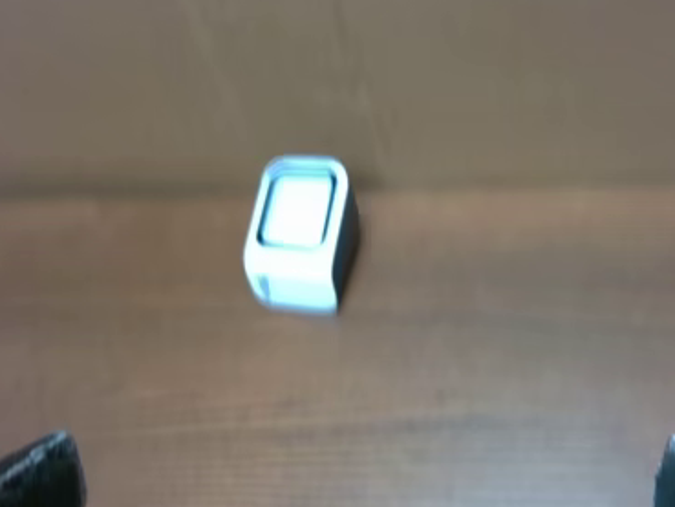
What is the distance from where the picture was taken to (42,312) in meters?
0.67

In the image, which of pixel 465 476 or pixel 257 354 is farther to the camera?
pixel 257 354

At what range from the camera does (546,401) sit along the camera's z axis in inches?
18.05

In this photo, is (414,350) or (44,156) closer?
(414,350)

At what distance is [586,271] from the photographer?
52.0cm

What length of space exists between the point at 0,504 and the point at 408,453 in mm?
418

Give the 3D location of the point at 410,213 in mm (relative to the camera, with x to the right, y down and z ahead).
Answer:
(77, -42, 619)

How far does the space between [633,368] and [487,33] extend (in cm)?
29.9

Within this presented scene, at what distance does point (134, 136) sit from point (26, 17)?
0.16m

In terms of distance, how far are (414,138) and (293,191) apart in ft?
0.45

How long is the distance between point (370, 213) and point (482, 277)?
14.7cm

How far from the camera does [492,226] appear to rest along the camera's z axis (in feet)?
1.90

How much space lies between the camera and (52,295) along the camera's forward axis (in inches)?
26.99

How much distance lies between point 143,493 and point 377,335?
0.24m

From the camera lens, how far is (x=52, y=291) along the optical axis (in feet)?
2.26

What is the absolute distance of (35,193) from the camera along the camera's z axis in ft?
2.68

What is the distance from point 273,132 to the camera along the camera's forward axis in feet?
2.09

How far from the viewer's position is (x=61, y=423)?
57.1 cm

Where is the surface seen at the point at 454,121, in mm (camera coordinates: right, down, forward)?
(114, -128, 571)

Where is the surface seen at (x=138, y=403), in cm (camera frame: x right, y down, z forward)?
(-18.5, 13.9, 56.2)

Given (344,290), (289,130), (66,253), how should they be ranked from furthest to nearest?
(66,253), (289,130), (344,290)

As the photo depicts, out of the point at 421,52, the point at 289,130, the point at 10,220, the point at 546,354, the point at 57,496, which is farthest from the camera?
the point at 10,220

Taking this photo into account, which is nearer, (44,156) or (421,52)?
(421,52)
